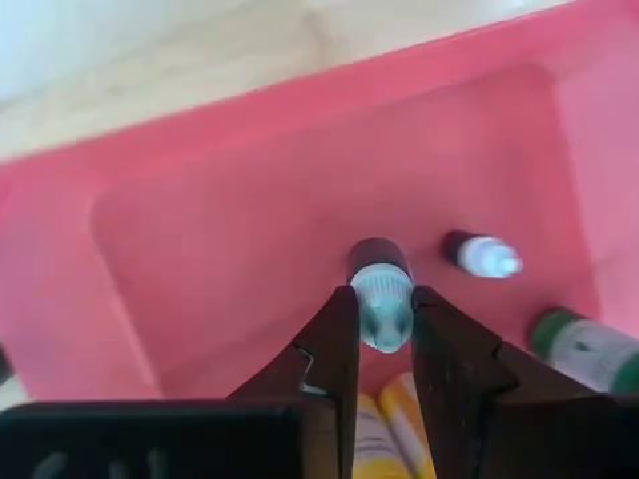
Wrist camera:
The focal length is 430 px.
depth at point x=461, y=202: 21.4 centimetres
depth at point x=521, y=124: 21.2 centimetres
depth at point x=181, y=289: 20.2 centimetres
depth at point x=321, y=276: 21.0 centimetres
depth at point x=357, y=36: 19.6 centimetres
depth at point x=160, y=65: 18.7 centimetres
point x=160, y=65–point x=361, y=80 distance: 8.7 centimetres
